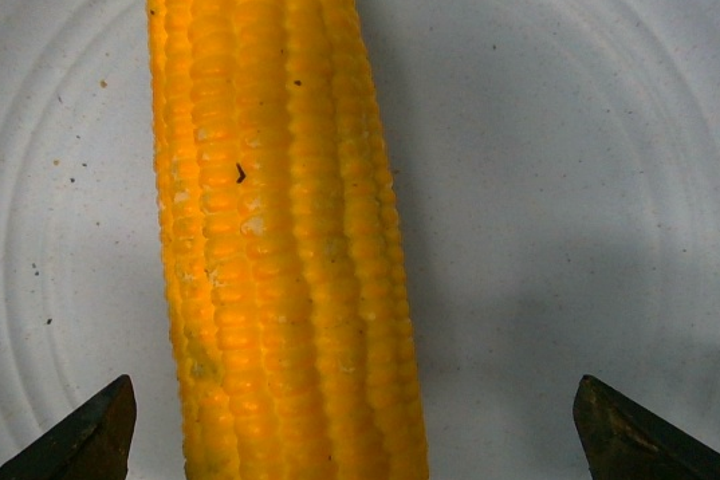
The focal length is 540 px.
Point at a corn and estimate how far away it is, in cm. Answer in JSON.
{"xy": [307, 467], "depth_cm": 8.9}
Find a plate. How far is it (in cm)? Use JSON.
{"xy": [551, 74], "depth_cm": 13.0}
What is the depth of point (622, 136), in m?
0.130
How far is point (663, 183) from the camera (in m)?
0.129
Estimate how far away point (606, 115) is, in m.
0.130
